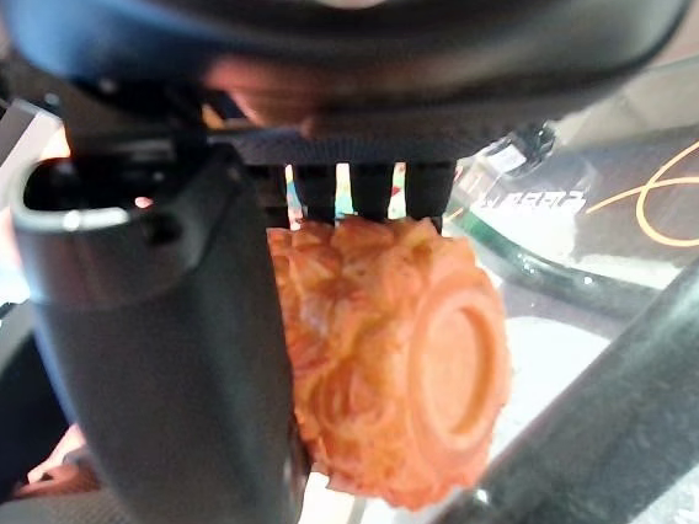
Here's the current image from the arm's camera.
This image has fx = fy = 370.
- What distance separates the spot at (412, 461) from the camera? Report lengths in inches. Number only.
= 3
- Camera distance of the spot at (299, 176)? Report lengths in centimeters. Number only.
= 11
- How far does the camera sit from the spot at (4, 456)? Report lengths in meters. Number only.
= 0.11
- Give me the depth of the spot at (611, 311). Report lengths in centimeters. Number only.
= 25
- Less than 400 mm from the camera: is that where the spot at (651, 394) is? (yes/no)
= yes
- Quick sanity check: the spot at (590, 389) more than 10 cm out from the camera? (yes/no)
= yes
